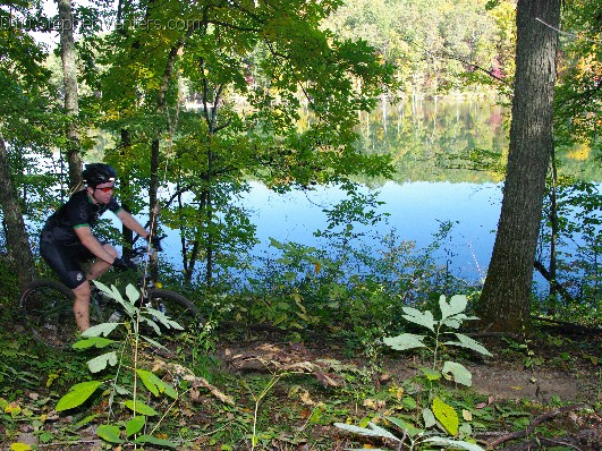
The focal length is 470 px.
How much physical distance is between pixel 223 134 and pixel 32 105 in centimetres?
619

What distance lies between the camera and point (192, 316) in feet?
18.5

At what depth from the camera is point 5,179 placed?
611cm

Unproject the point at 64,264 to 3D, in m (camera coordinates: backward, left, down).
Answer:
(-5.25, 2.65, 0.44)

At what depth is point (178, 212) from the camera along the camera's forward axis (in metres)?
9.99

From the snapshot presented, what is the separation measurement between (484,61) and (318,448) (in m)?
23.0

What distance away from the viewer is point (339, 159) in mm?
9917

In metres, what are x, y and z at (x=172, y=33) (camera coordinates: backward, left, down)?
(-8.07, 2.20, -3.30)

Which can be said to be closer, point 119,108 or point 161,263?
point 119,108

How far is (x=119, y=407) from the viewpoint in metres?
3.45

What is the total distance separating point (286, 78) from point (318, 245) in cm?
818

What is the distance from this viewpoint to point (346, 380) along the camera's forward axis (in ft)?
14.4

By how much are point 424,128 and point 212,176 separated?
144 feet

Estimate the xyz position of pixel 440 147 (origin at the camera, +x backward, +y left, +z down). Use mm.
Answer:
(-35727, -10589, -5900)

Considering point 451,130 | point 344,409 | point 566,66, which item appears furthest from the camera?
point 451,130

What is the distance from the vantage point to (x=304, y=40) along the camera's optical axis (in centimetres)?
830

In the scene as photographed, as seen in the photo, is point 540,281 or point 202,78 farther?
point 540,281

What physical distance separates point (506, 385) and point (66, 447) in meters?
4.51

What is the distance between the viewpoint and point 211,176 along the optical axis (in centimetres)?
1135

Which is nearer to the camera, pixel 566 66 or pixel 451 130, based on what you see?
pixel 566 66

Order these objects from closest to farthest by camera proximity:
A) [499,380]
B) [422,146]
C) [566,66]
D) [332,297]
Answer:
[499,380] < [332,297] < [566,66] < [422,146]

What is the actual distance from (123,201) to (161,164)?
2.14 meters

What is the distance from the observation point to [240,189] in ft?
41.9
